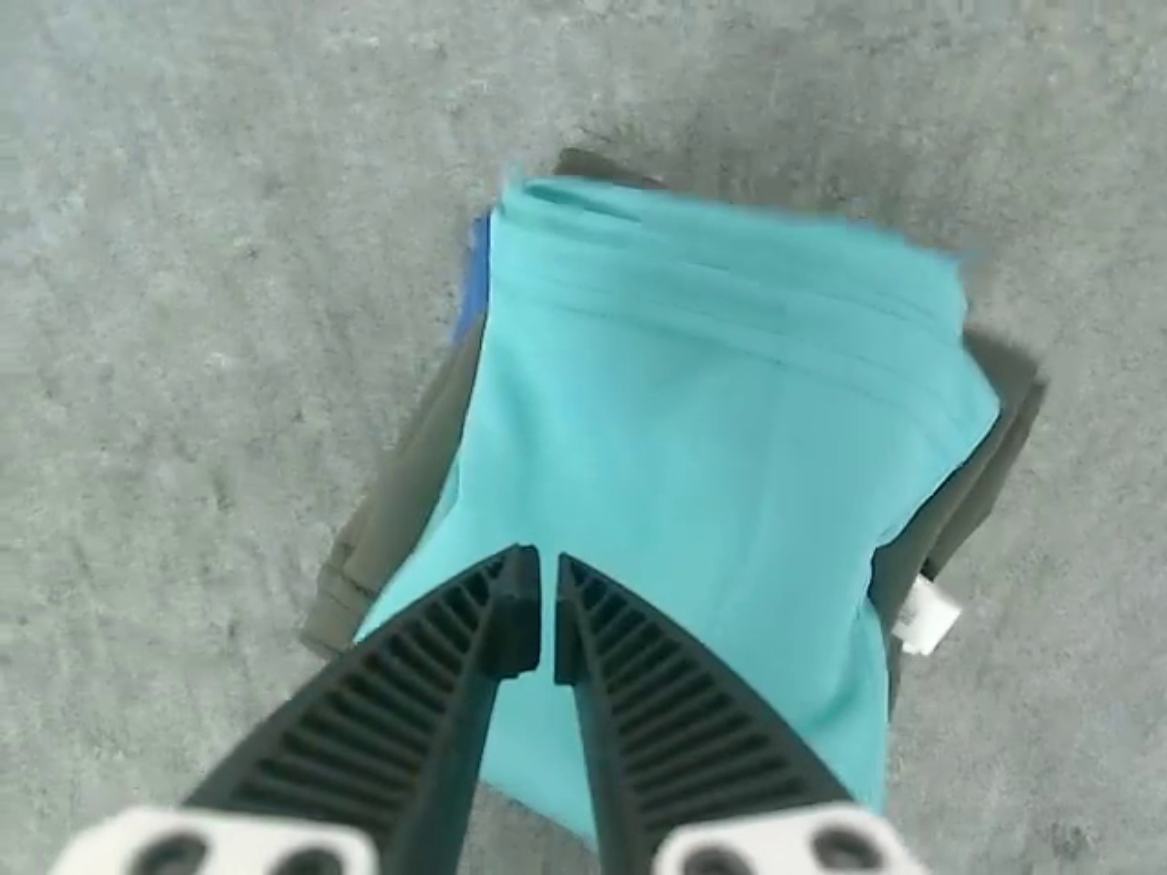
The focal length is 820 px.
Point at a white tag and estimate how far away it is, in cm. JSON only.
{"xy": [925, 626], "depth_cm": 20.1}
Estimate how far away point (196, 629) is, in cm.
28.7
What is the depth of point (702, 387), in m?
0.195
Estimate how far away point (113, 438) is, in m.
0.289
